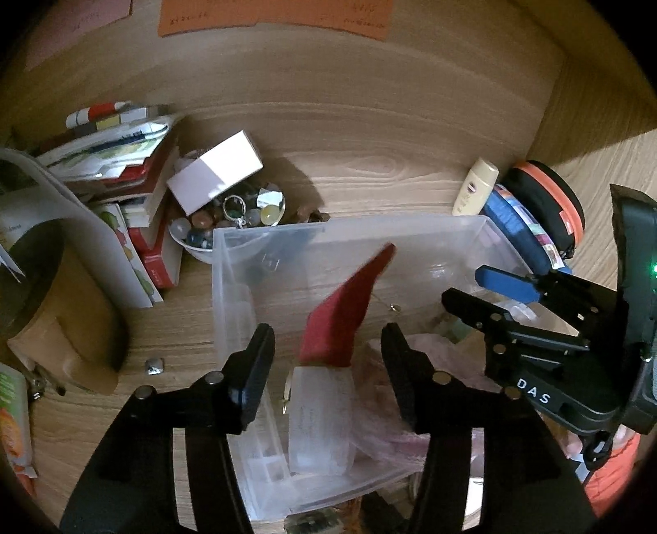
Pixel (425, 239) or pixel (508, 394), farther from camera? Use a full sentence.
Looking at pixel (425, 239) and pixel (508, 394), the one further back is pixel (425, 239).

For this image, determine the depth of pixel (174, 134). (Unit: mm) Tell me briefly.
The distance between the lens and pixel (174, 134) is 170 mm.

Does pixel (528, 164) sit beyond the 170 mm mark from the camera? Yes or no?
Yes.

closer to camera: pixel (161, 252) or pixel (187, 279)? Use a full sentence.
When pixel (161, 252) and pixel (187, 279) are compared by distance to the camera, the closer is pixel (161, 252).

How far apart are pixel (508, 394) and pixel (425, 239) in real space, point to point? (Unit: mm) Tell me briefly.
The distance from pixel (508, 394) to pixel (425, 239) is 178 mm.

